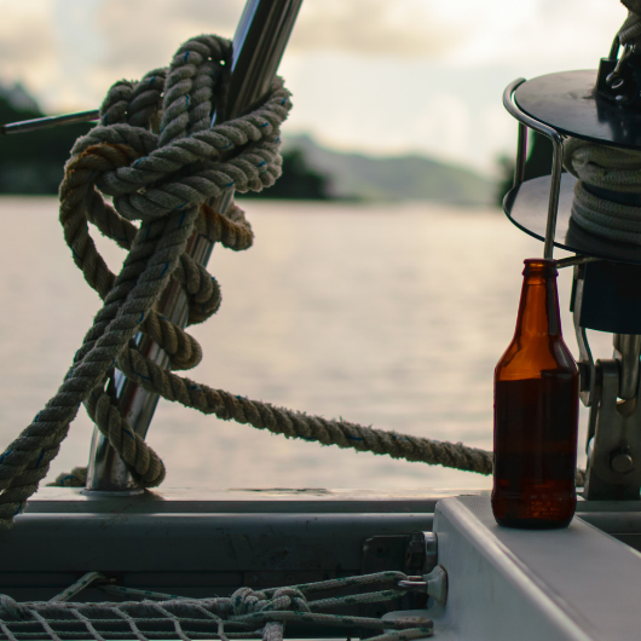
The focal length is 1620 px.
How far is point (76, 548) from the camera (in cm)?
146.4
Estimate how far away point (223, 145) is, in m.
1.525
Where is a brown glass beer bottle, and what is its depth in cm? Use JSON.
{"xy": [537, 414], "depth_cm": 130.4}
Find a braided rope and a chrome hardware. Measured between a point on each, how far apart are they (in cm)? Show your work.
Braided rope: at (167, 209), depth ≈ 150.9 cm
Chrome hardware: at (619, 431), depth ≈ 152.0 cm
Offset across the image ≈ 46.9 cm
Depth offset = 152.0 - 150.9 = 1.1 cm
Distance = √(offset across the image² + depth offset²) = √(46.9² + 1.1²) = 46.9 cm
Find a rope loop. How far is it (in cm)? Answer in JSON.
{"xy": [640, 184], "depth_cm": 139.3}
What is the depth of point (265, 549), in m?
1.485
